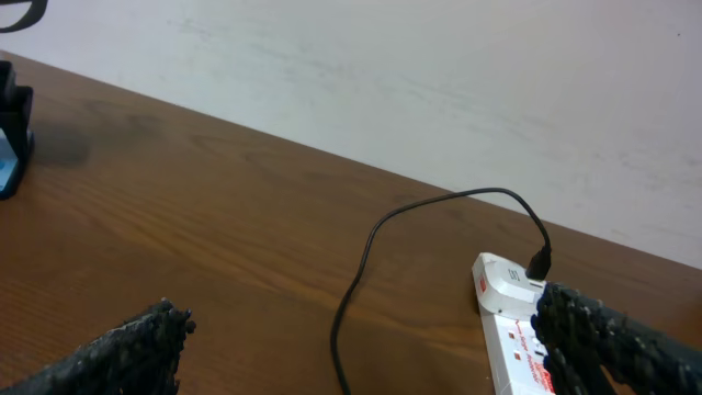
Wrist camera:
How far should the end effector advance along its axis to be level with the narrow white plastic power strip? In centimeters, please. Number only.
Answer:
14.9
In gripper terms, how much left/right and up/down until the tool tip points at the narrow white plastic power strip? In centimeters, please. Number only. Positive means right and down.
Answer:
[14.2, 17.1]
